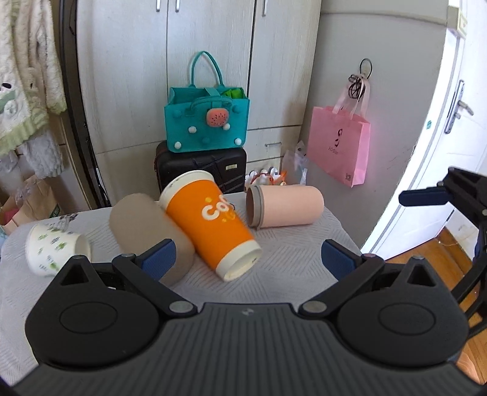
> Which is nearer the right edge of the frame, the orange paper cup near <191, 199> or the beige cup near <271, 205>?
The beige cup
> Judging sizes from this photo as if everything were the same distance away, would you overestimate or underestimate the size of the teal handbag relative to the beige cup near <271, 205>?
Underestimate
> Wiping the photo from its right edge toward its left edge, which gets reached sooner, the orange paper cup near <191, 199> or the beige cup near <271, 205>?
The beige cup
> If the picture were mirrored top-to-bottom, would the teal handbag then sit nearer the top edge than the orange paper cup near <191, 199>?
No
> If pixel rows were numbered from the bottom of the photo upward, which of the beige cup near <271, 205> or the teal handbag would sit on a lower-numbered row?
The beige cup
